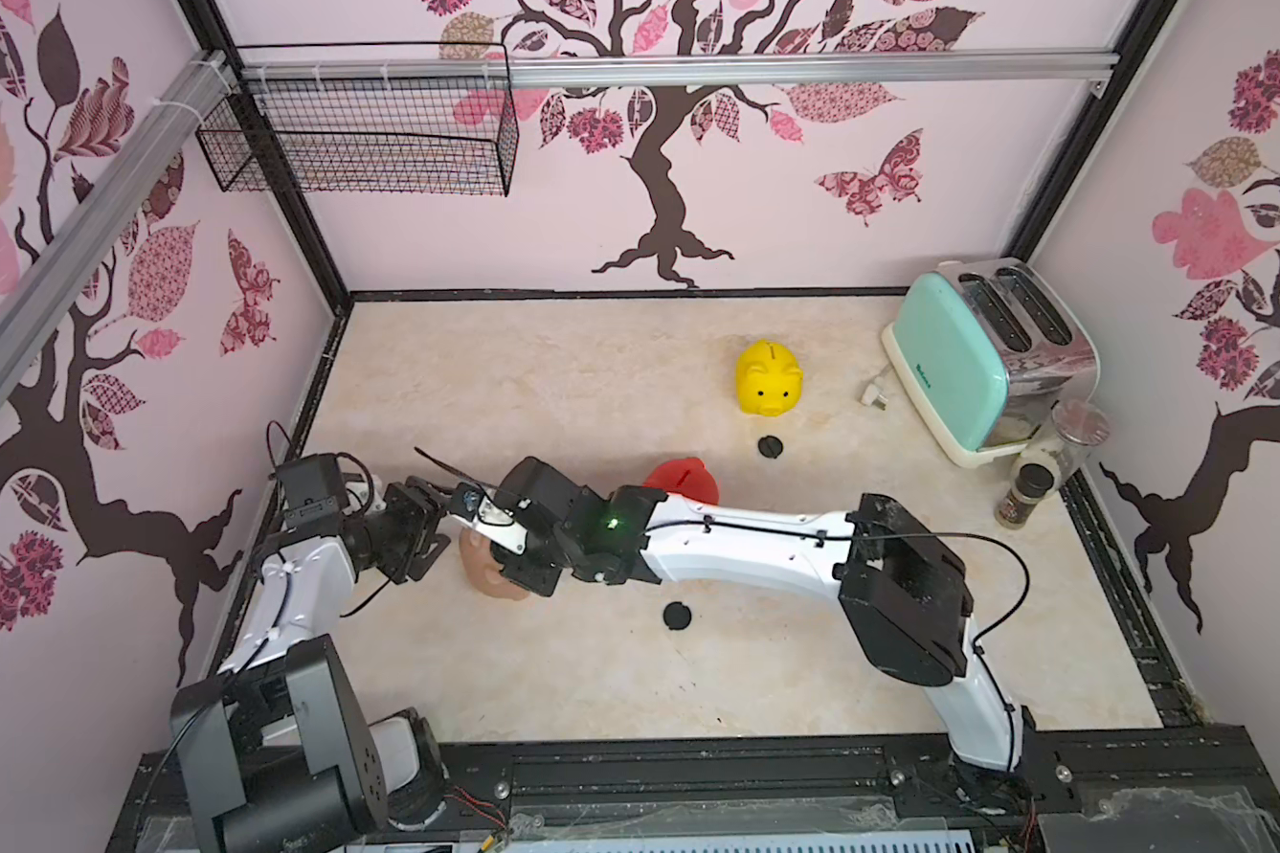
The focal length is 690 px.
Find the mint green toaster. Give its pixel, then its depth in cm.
(983, 355), 92.2 cm
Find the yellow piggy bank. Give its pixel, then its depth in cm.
(770, 383), 101.8 cm
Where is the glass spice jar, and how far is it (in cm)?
(1073, 428), 87.6 cm
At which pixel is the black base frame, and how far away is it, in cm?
(1119, 813), 73.6 cm
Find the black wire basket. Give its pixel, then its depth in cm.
(460, 143), 84.3 cm
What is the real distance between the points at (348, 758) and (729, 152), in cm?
92.0
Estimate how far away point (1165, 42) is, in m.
0.900
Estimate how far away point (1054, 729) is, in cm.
79.3
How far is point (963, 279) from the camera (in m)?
1.002
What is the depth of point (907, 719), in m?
0.806
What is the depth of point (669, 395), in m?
1.090
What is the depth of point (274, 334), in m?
1.062
